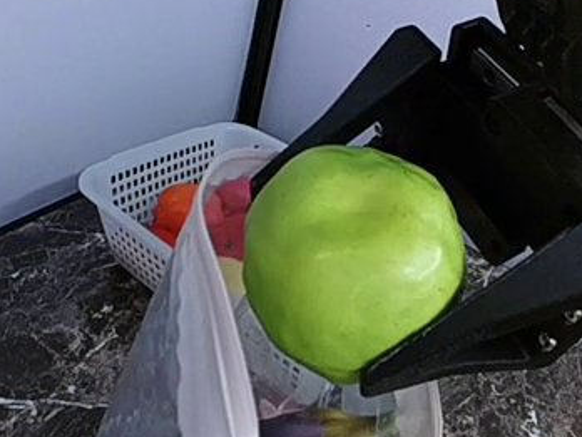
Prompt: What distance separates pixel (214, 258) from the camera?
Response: roughly 124 millimetres

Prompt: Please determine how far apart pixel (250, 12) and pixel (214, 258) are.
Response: roughly 847 millimetres

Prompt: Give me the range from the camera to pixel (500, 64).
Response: roughly 184 millimetres

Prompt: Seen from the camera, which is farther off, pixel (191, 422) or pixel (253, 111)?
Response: pixel (253, 111)

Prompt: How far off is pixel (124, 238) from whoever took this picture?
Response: roughly 532 millimetres

